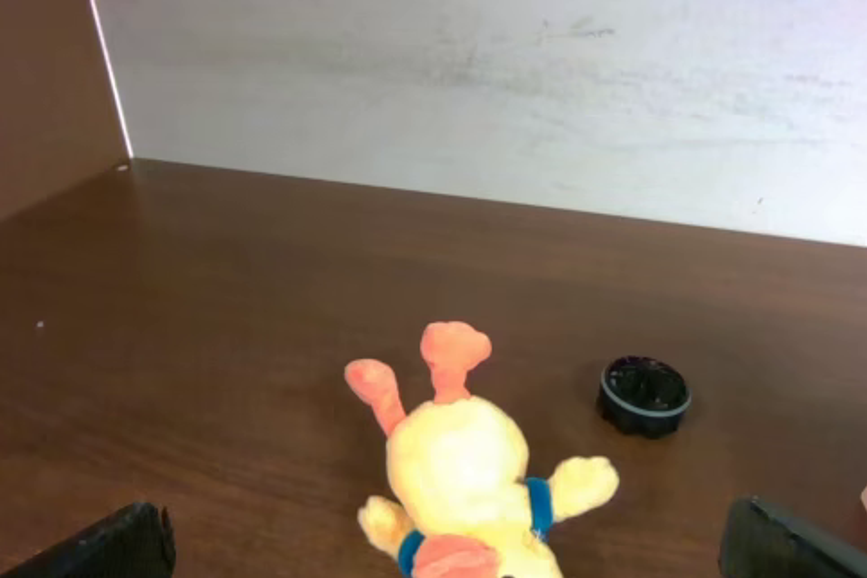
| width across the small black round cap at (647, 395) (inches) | 2.0 |
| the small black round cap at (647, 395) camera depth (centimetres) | 35.4 |
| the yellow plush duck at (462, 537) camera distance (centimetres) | 22.5 |
